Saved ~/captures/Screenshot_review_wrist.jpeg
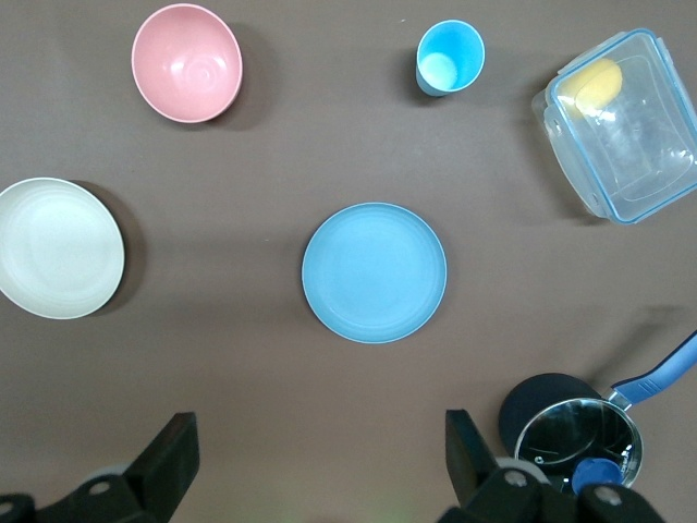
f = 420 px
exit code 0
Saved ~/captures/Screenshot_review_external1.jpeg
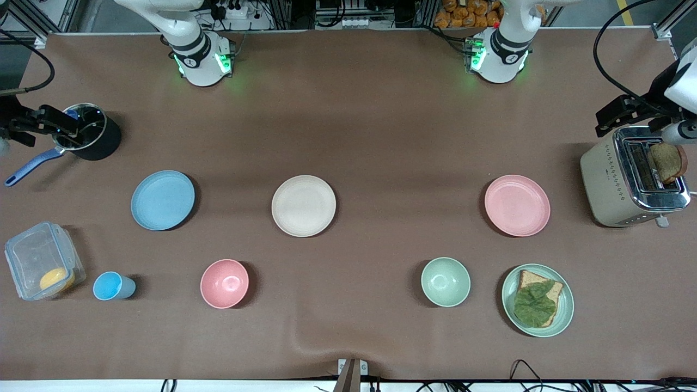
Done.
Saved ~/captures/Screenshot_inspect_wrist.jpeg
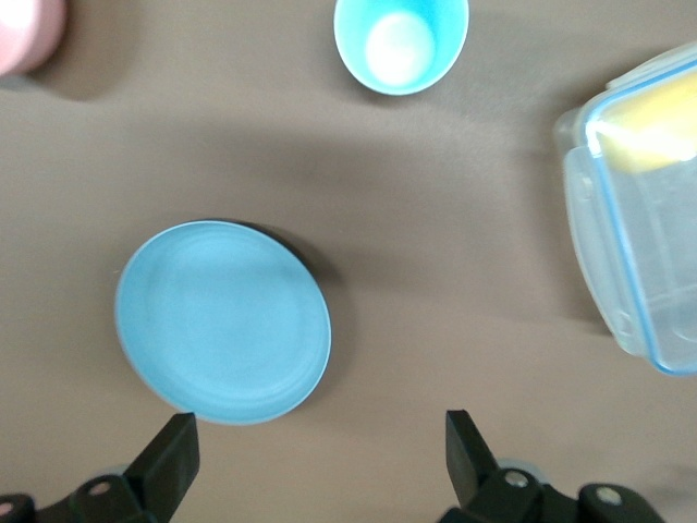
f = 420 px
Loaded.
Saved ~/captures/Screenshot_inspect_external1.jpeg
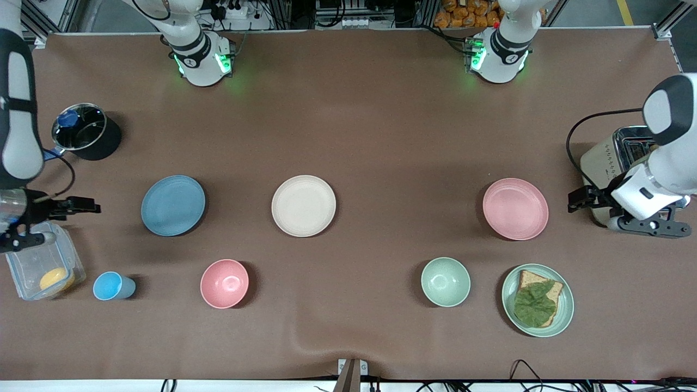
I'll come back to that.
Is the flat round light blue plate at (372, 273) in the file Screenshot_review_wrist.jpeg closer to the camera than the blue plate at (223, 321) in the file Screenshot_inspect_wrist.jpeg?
nope
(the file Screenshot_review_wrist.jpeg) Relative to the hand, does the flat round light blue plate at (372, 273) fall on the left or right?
right
